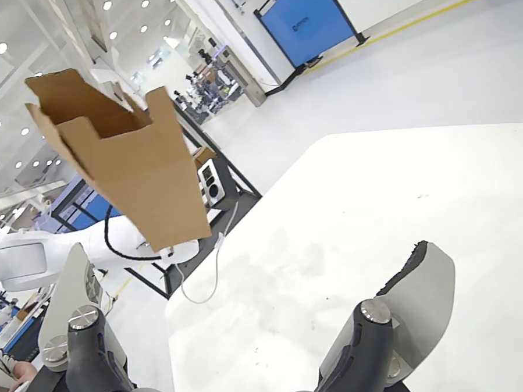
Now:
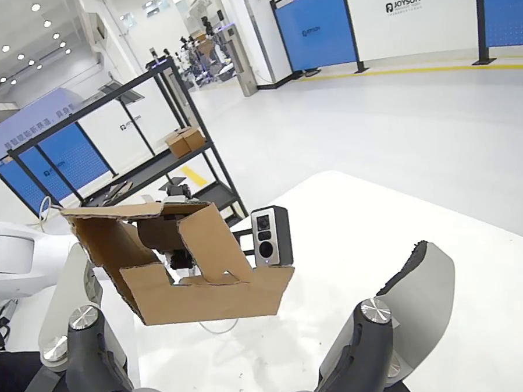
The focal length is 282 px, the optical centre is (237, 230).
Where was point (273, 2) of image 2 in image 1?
[256, 11]
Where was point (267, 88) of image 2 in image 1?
[275, 91]
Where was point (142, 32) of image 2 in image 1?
[153, 84]
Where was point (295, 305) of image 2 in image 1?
[301, 270]
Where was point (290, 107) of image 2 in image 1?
[300, 103]
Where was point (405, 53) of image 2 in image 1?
[400, 8]
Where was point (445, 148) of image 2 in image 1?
[469, 85]
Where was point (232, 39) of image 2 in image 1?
[229, 59]
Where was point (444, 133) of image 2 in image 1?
[464, 70]
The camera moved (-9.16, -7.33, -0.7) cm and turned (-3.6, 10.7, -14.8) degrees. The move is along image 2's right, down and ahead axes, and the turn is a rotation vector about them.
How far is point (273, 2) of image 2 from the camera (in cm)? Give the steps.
In image 1: (256, 11)
Lens distortion: too large to triangulate
Depth ~ 380.8 cm
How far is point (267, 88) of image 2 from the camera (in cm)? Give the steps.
In image 1: (275, 91)
Lens distortion: small
Without the rotation = (275, 91) rotated by (3.6, -10.7, 14.8) degrees = (260, 79)
Parallax in y = 79 - 88 = -9 px, too small to triangulate
Depth ~ 451.9 cm
